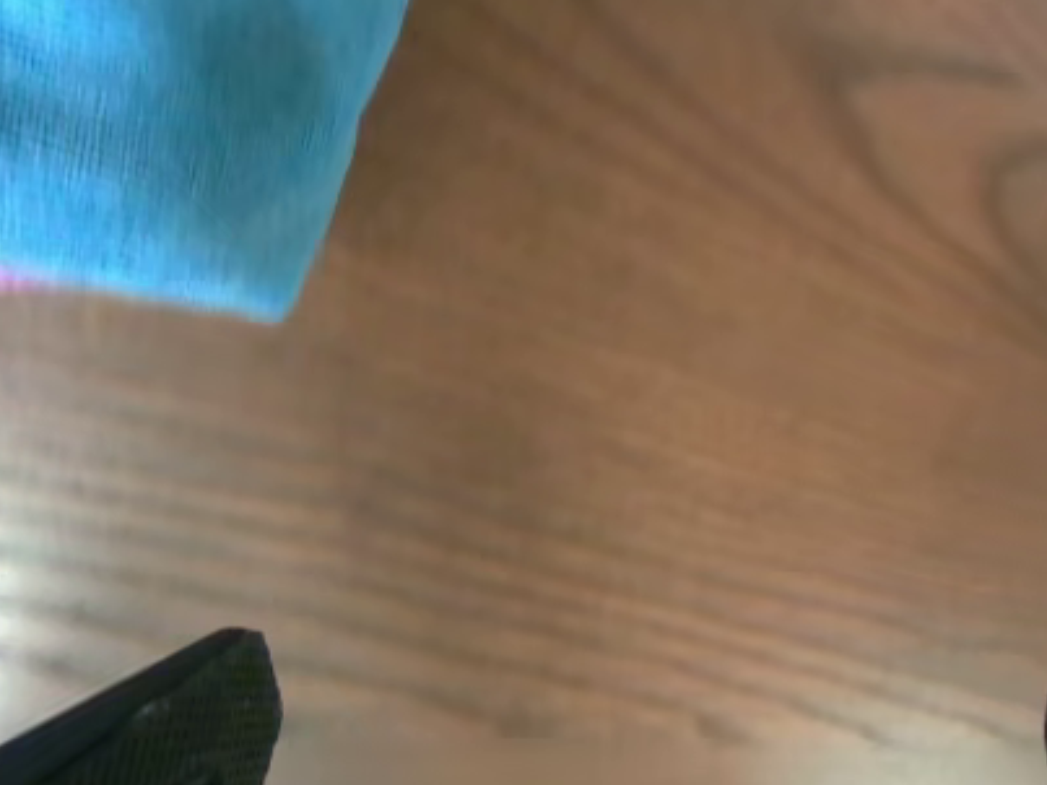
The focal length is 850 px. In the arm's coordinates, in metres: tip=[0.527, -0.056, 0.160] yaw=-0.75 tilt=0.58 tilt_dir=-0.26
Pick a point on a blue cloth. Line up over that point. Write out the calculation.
Blue cloth: pixel (102, 63)
Where the gripper would land: (353, 394)
Error right in the picture ≈ -0.050 m
Error up in the picture ≈ 0.074 m
Picture right, in the arm's axes = (cos(yaw), sin(yaw)) = (cos(-0.75), sin(-0.75)) = (0.732, -0.682)
Picture up, in the arm's axes = (-sin(yaw), cos(yaw)) = (0.682, 0.732)
Move = error right * picture right + error up * picture up = -0.050 * (0.732, -0.682) + 0.074 * (0.682, 0.732) = (0.014, 0.088) m
Target = tip + move = (0.527, -0.056) + (0.014, 0.088) = (0.541, 0.032) m
Length of the move = sqrt(0.014^2 + 0.088^2) = 0.089 m
Lined up before moving (within 0.02 m)? 0.089 >= 0.02, so no
